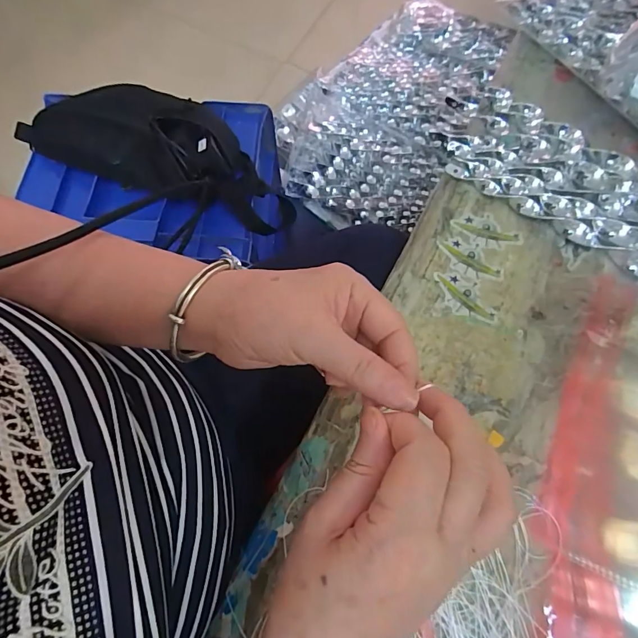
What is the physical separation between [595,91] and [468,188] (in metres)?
0.164

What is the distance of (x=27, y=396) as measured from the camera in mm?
172

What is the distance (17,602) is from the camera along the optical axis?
15.1cm

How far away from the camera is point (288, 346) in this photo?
199 millimetres

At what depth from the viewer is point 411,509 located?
0.504 ft

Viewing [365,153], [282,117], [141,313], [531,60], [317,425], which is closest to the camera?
[141,313]

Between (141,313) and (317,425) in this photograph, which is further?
(317,425)

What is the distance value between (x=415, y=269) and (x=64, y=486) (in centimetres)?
28.5

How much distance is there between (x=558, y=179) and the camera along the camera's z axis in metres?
0.357

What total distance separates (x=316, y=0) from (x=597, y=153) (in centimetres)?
139.5

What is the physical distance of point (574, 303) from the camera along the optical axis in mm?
337

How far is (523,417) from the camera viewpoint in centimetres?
31.3

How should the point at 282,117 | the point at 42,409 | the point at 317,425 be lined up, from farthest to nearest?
1. the point at 282,117
2. the point at 317,425
3. the point at 42,409

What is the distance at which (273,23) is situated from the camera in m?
1.338

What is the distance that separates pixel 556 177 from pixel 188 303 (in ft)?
1.092

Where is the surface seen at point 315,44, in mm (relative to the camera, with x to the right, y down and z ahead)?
(-12, -892, 1323)

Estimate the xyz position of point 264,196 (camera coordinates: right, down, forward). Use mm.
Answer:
(-73, -165, 549)

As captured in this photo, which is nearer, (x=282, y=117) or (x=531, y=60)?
(x=531, y=60)

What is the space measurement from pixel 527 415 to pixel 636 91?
0.284 m

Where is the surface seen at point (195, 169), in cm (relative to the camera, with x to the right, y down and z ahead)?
(-15.0, -18.2, 49.6)

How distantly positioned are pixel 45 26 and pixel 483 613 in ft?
7.471

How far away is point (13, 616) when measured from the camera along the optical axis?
0.492ft

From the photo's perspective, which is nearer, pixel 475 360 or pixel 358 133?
pixel 475 360
